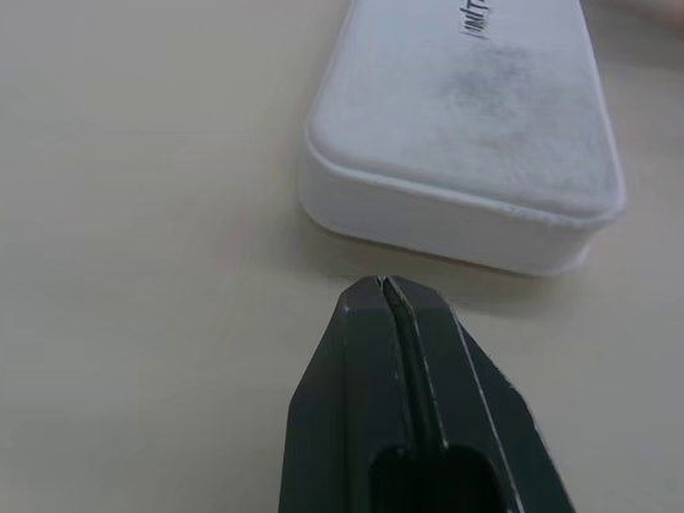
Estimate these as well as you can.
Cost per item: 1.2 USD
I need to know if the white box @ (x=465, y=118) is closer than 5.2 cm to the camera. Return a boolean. false
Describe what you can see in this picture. A dark gripper points toward a white, rounded-corner box with smudges on its top, resting on a plain pale surface.
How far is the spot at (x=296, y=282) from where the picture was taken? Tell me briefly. The spot at (x=296, y=282) sits about 12.7 cm away.
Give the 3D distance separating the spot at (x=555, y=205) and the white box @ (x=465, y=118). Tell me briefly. About 3.0 cm apart.
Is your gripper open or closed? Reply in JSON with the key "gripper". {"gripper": "closed"}
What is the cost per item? 1.2 USD
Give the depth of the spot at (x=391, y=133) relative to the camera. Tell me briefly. Roughly 11.7 cm.
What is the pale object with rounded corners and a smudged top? A white box
